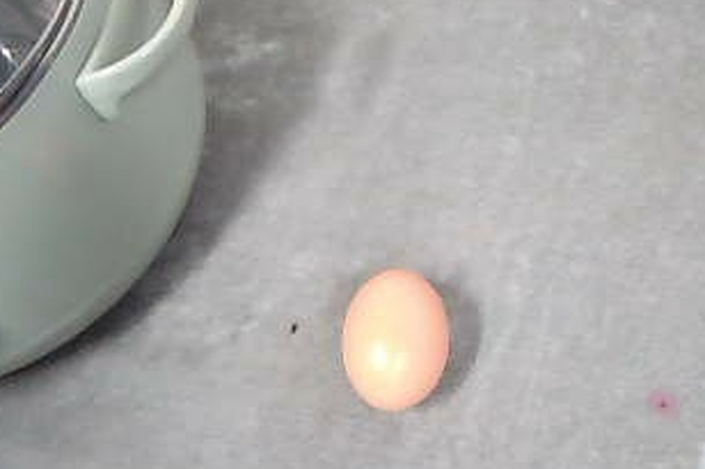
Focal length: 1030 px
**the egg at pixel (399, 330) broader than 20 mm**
yes

